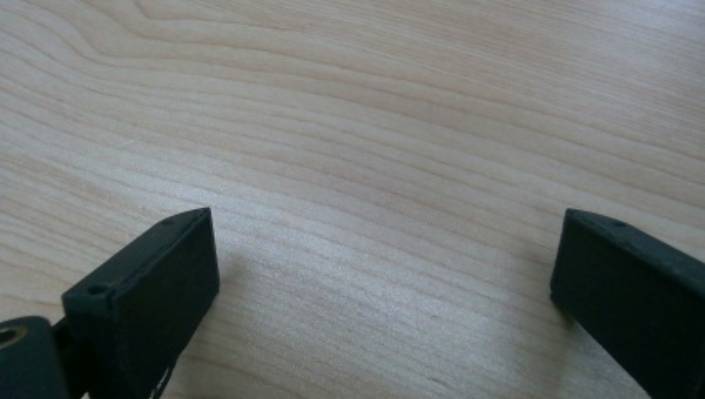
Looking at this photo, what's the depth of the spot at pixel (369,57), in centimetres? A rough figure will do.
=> Approximately 14 centimetres
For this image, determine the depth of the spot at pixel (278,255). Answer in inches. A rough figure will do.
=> Approximately 4 inches
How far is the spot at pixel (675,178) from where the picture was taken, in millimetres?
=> Approximately 114 millimetres
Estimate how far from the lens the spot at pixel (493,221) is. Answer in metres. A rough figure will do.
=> Approximately 0.11 metres
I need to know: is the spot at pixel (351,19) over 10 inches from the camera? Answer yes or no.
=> No
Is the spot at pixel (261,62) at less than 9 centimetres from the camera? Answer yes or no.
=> No
